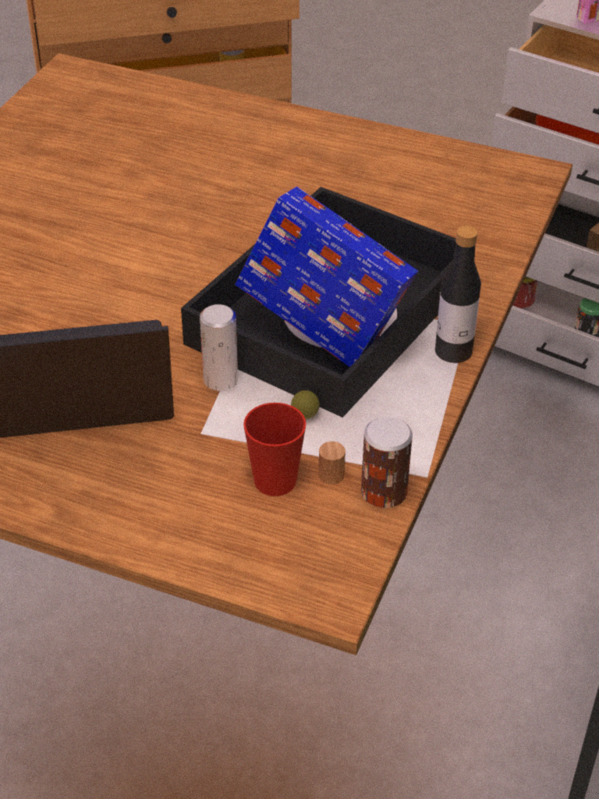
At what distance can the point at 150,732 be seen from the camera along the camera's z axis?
2691 millimetres

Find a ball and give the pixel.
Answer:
[306, 403]

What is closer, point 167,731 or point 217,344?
point 217,344

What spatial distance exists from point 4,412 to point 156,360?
0.782 feet

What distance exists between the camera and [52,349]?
72.69 inches

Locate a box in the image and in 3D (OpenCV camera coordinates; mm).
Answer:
[324, 276], at (38, -183, 2014)

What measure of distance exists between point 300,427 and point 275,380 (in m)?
0.204

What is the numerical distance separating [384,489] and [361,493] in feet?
0.179

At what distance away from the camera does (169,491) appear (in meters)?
1.917

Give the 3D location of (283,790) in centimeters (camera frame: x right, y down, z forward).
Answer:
(-3.1, 75.2, 260.0)

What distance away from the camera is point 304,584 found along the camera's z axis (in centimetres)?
179.5

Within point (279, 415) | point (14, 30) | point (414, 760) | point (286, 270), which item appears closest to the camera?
point (279, 415)

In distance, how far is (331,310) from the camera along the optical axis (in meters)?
2.033

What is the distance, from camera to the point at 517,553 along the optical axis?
303.6 cm

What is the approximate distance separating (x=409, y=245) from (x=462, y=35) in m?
2.723

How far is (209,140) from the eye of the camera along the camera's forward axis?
2584mm

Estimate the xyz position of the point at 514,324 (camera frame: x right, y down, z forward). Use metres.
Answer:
(0.550, -0.191, 3.454)

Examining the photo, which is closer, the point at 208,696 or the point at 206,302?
the point at 206,302

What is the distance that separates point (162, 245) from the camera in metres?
2.339
